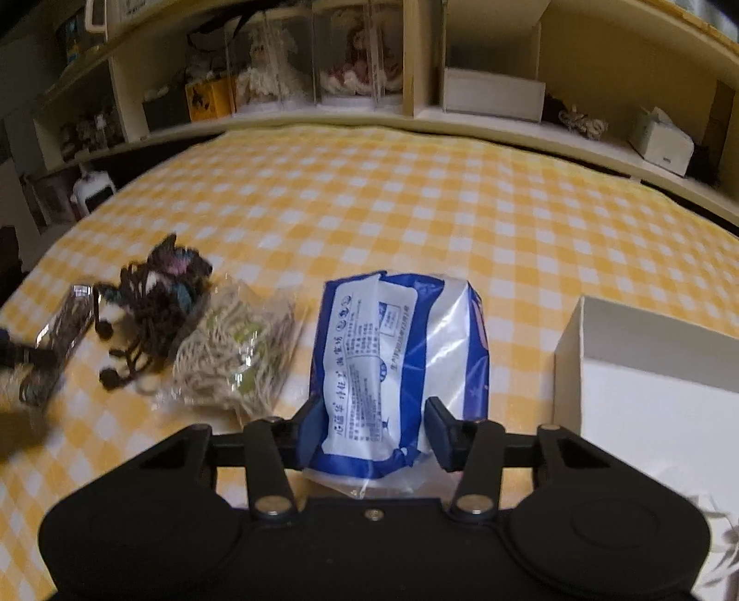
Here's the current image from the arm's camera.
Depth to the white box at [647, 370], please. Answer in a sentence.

The white box at [647, 370] appears at a camera distance of 182mm.

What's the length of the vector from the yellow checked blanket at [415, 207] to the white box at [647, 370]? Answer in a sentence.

The actual distance between the yellow checked blanket at [415, 207] and the white box at [647, 370] is close to 243mm.

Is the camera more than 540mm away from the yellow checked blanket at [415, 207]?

no

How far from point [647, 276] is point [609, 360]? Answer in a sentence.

The distance separating point [609, 360] and point [647, 276] is roughly 133mm.

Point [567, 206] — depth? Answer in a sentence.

Point [567, 206] is at a depth of 314mm.

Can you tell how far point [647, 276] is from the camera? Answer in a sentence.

Point [647, 276] is at a depth of 247mm.

